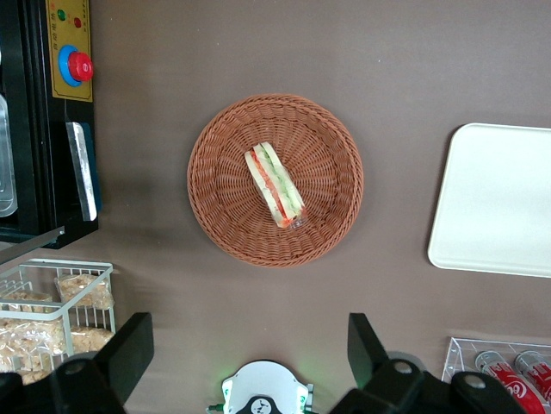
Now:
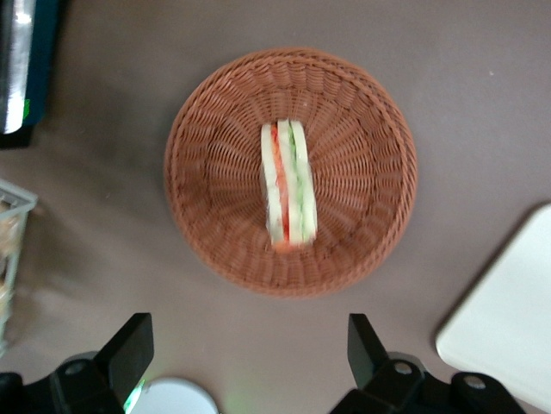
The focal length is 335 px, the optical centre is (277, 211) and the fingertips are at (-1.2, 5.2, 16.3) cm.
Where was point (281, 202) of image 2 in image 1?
[273, 196]
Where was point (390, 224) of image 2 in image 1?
[353, 184]
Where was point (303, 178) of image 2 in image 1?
[282, 175]
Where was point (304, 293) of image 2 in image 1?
[315, 254]
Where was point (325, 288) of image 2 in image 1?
[328, 244]
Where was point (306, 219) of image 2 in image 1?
[292, 200]
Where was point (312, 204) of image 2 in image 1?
[293, 190]
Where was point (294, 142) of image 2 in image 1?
[268, 156]
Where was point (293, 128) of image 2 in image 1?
[264, 147]
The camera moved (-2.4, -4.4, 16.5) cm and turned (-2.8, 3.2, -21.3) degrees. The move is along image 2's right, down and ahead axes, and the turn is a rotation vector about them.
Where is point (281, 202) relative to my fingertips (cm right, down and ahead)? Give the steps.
In image 1: (273, 196)
Lens distortion: small
With the camera's turn undone = (273, 196) rotated by (2.8, -3.2, 21.3) degrees = (263, 176)
Disparity in y = 176 - 202 = -26 px
Pixels from centre = 176 - 211 = -35 px
Depth = (focal length * move down - pixels from centre * move ahead) / disparity = (335 * (-4.4) - (-35) * 16.5) / (-26) = (-1474 - (-577.5)) / (-26) = -896.5 / (-26) = 34.5 cm
Right of the camera = (x - centre x) * depth / focal length = (281 - 277) * 34.5 / 335 = 0.4 cm
Down from the camera = (y - centre y) * depth / focal length = (202 - 211) * 34.5 / 335 = -0.9 cm
Offset = (right, down, depth) - fingertips = (0.4, -0.9, 34.5) - (-1.2, 5.2, 16.3) = (1.6, -6.1, 18.2) cm
Would the fingertips close on that exact spot? no
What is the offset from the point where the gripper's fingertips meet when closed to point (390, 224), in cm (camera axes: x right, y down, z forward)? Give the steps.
In image 1: (353, 184)
Lens distortion: small
With the camera's turn undone = (353, 184) rotated by (2.8, -3.2, 21.3) degrees = (342, 194)
Disparity in x = 342 - 390 = -48 px
Pixels from centre = 342 - 277 = 65 px
Depth = (focal length * move right - pixels from centre * move ahead) / disparity = (335 * (-2.4) - 65 * 16.5) / (-48) = (-804 - 1072.5) / (-48) = -1876.5 / (-48) = 39.1 cm
Right of the camera = (x - centre x) * depth / focal length = (390 - 277) * 39.1 / 335 = 13.2 cm
Down from the camera = (y - centre y) * depth / focal length = (224 - 211) * 39.1 / 335 = 1.5 cm
Offset = (right, down, depth) - fingertips = (13.2, 1.5, 39.1) - (-1.2, 5.2, 16.3) = (14.4, -3.7, 22.8) cm
Would the fingertips close on that exact spot? no
